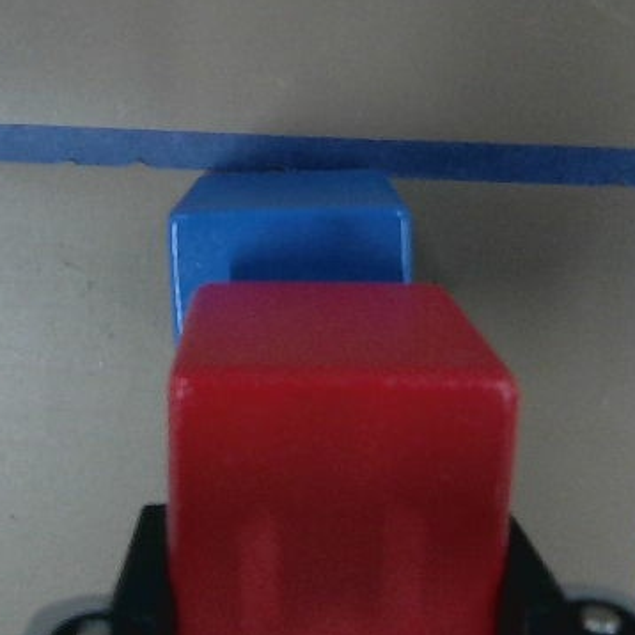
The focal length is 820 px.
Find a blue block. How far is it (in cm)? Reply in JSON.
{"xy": [293, 245], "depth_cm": 16.7}
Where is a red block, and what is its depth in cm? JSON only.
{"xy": [339, 499], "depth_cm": 11.7}
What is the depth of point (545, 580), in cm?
12.3
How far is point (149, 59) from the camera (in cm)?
20.8
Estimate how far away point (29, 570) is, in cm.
24.5
